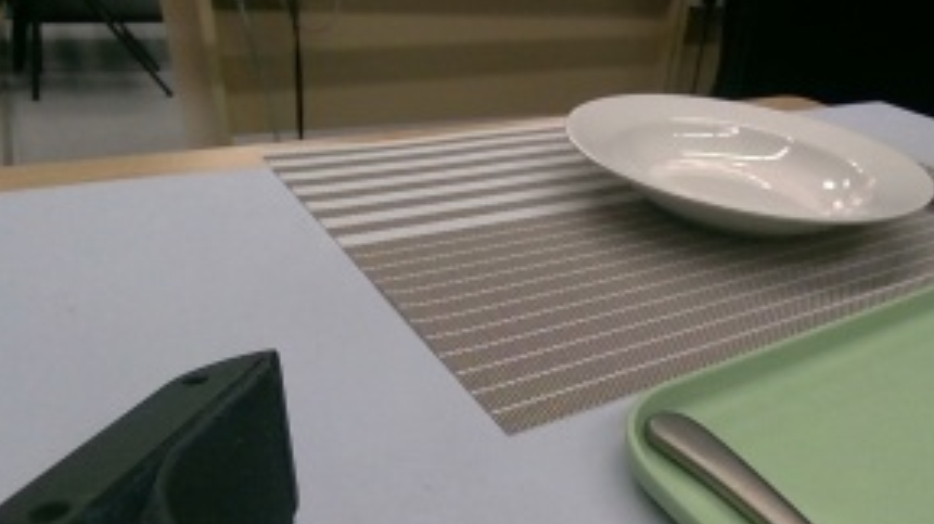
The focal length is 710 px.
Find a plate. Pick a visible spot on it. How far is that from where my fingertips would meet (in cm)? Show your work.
Where the fingertips would meet: pixel (625, 377), depth ≈ 11.2 cm
Plate: pixel (756, 170), depth ≈ 46.8 cm
Ahead = object depth - fingertip depth = 46.8 - 11.2 = 35.6 cm
Right of the fingertips ≈ 11.9 cm
Down from the fingertips ≈ -13.1 cm
Distance = √(ahead² + right² + down²) = √(35.6² + 11.9² + (-13.1)²) = 39.8 cm
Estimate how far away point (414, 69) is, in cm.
161.6
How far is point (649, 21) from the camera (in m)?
1.925
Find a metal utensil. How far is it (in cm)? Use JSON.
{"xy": [675, 434], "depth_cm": 22.9}
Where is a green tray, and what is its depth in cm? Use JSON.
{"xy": [857, 408], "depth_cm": 26.5}
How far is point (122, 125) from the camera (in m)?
2.423
